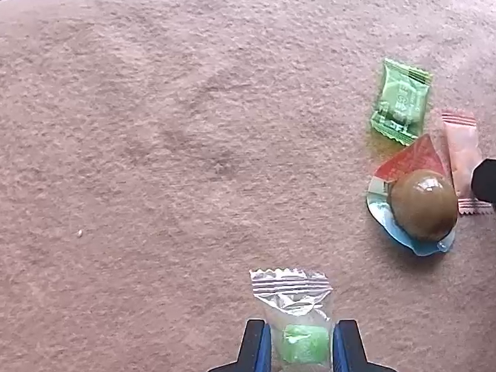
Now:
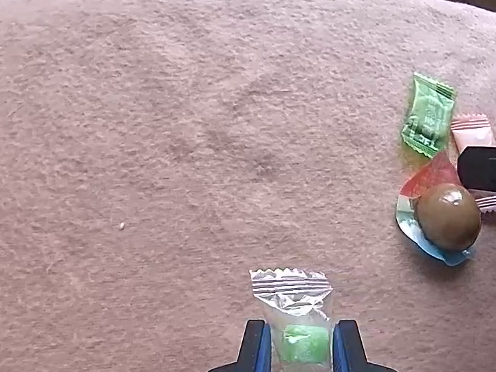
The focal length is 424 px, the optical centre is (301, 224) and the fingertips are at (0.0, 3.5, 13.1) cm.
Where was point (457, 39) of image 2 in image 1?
[431, 21]
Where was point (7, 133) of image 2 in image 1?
out of view
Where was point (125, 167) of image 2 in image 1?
[82, 173]
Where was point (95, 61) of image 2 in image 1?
[53, 68]
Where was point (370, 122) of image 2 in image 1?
[336, 112]
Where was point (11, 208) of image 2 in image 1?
out of view
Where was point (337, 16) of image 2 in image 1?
[301, 4]
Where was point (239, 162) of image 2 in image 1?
[196, 161]
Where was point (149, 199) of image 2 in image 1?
[106, 205]
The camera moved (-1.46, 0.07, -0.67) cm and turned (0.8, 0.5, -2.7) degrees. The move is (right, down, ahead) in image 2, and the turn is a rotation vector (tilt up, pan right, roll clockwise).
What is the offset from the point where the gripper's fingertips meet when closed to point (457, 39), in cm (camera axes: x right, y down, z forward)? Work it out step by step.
In image 1: (431, 21)
Lens distortion: too large to triangulate
Depth ≈ 21.3 cm
Right of the camera ≈ 8.8 cm
Down from the camera ≈ -10.5 cm
From the fingertips = (right, down, depth) − fingertips = (8.8, -10.5, 21.3) − (0.0, 3.5, 13.1) = (8.8, -14.0, 8.2) cm
Between the fingers? no
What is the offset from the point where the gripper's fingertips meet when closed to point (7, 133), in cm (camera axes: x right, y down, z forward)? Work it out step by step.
In image 1: out of view, so can't triangulate
Depth ≈ 12.7 cm
Right of the camera ≈ -10.9 cm
Down from the camera ≈ -3.4 cm
From the fingertips = (right, down, depth) − fingertips = (-10.9, -3.4, 12.7) − (0.0, 3.5, 13.1) = (-10.9, -6.9, -0.4) cm
Between the fingers? no
